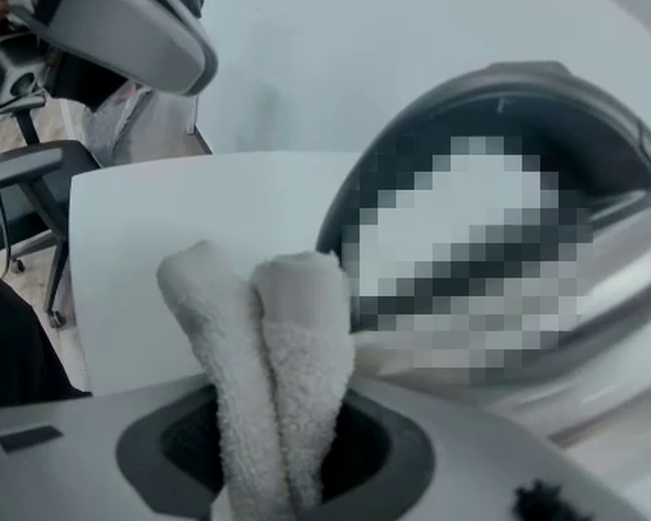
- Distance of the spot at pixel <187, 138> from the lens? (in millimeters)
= 1530
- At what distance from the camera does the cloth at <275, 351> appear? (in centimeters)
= 7.3
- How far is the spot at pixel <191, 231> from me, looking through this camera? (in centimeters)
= 18.8
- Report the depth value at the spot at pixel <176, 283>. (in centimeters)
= 7.5
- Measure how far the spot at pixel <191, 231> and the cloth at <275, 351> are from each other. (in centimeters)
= 16.7
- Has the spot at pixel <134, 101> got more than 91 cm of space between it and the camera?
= no
